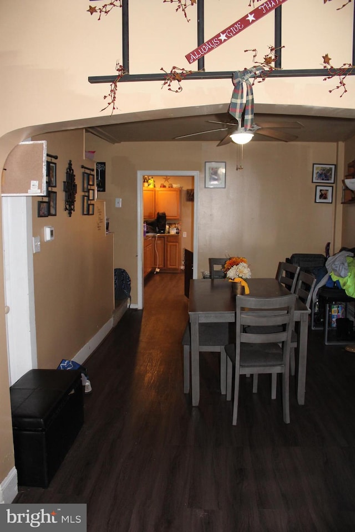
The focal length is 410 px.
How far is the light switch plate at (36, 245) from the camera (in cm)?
307.8
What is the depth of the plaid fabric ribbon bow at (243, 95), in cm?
190.9
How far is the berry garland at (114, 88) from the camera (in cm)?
198.9
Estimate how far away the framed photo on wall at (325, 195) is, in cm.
634.0
